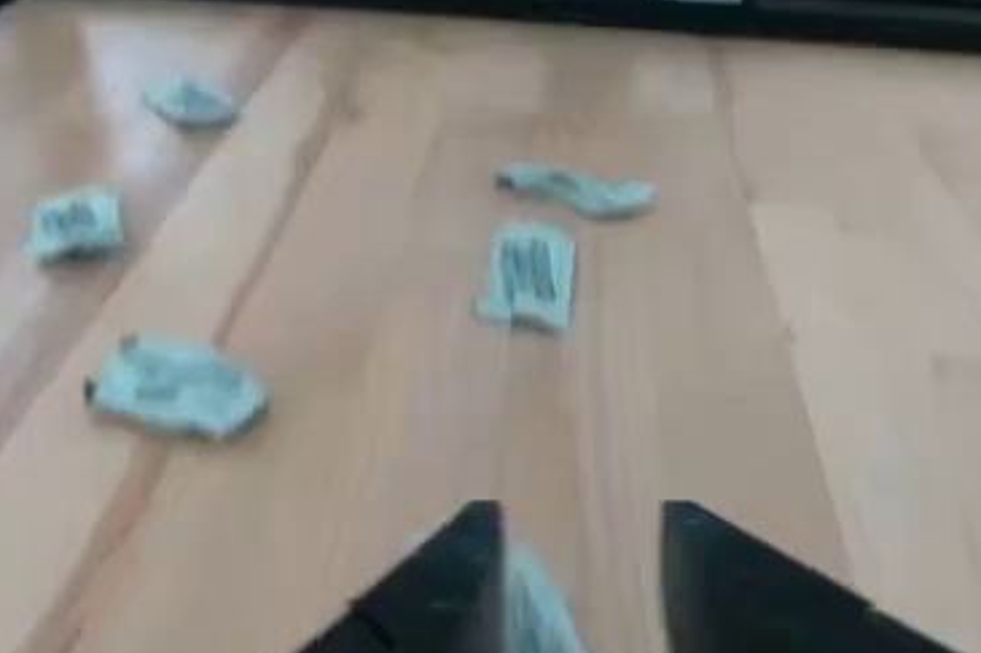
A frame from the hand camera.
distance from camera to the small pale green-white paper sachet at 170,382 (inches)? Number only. 10.1
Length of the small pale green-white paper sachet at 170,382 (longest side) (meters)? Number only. 0.052
